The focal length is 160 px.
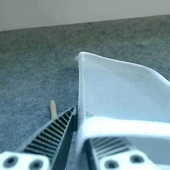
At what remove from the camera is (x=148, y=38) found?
1.266 feet

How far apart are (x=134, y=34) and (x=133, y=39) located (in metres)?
0.02

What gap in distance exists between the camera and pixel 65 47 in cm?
40.8

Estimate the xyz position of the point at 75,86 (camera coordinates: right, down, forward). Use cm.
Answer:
(-1.9, 0.4, 31.9)

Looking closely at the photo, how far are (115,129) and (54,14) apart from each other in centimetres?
43.0

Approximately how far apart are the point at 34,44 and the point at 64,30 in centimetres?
9.5

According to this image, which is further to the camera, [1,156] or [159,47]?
[159,47]

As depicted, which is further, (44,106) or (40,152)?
(44,106)

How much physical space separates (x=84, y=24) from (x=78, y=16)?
0.03 meters

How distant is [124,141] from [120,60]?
28.2 cm

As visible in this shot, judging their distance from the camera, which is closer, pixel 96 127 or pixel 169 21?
pixel 96 127

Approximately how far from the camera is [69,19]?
0.46 metres

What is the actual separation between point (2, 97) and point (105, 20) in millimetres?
339

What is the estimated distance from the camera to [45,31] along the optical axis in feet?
1.54

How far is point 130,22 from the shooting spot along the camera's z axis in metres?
0.44

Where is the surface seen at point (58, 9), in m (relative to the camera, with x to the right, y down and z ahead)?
(-0.073, -0.205, 0.434)

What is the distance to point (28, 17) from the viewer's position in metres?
0.45

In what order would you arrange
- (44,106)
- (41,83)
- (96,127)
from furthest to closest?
1. (41,83)
2. (44,106)
3. (96,127)

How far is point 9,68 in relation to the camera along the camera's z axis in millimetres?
382

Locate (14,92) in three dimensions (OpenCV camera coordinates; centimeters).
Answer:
(-14.6, 1.4, 33.1)

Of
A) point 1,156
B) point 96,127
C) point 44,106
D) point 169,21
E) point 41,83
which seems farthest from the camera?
point 169,21

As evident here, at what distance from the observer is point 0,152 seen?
0.828 ft

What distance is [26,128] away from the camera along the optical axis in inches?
10.74
